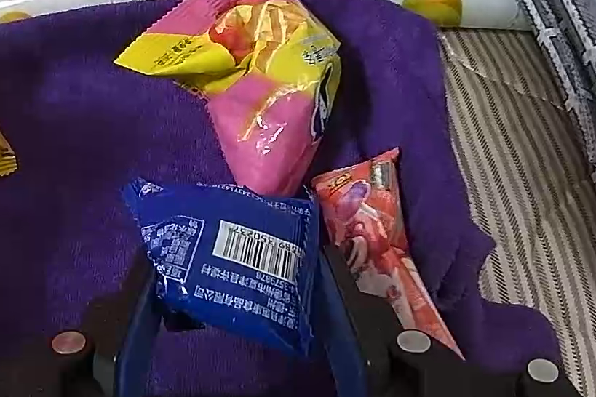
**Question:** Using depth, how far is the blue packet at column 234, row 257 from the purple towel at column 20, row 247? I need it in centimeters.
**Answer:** ~12.5 cm

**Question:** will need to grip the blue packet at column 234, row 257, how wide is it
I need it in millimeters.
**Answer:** ~39 mm

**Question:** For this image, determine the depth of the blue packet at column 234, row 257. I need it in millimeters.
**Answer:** ~104 mm

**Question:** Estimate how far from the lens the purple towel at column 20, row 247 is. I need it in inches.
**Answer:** ~7.1 in

